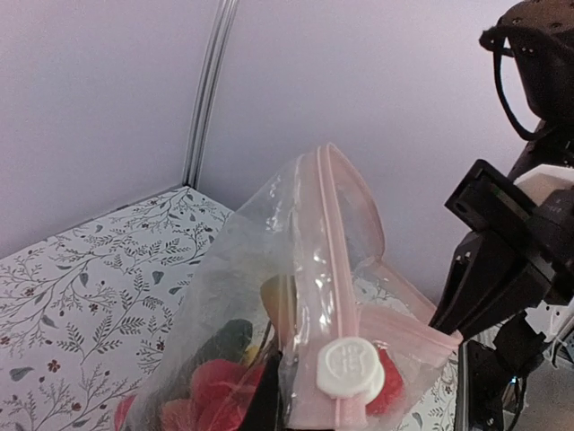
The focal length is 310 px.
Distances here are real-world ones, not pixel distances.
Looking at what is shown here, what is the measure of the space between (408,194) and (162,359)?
20.08 inches

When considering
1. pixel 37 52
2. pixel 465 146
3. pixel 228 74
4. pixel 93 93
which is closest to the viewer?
pixel 37 52

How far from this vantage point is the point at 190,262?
49.9cm

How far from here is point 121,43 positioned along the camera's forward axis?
420 millimetres

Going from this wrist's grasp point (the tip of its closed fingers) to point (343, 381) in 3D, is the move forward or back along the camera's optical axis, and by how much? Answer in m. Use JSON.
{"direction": "back", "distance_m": 0.035}

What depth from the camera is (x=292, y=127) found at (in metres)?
0.626

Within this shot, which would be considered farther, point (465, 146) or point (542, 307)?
point (465, 146)

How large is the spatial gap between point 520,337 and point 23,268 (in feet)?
2.467

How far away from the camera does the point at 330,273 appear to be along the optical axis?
8.2 cm

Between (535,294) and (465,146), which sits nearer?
(535,294)

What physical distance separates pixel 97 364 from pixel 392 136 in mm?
597

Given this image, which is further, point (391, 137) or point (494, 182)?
point (391, 137)

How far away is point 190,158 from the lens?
0.743 meters

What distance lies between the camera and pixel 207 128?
0.713 metres

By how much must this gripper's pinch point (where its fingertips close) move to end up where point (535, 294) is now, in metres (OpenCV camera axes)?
(0.126, -0.010, 0.020)

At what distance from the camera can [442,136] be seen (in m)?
0.507

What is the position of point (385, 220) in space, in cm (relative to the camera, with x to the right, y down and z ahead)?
(20.7, 1.8, 60.5)

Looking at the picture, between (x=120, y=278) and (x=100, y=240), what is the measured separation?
106 mm

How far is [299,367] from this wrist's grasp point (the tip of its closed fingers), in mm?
27

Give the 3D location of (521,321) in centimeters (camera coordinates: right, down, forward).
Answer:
(34.4, 15.9, 33.2)

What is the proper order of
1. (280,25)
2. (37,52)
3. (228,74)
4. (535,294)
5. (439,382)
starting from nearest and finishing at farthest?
1. (535,294)
2. (37,52)
3. (439,382)
4. (280,25)
5. (228,74)

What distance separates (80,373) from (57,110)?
1.253 feet

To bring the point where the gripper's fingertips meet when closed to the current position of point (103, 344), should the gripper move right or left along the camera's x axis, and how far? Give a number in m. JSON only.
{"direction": "left", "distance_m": 0.225}

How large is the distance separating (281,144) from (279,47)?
8.33 inches

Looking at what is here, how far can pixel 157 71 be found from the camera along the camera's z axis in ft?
1.733

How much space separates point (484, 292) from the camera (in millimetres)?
129

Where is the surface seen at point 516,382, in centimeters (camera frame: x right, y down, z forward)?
(42.5, 31.4, 38.7)
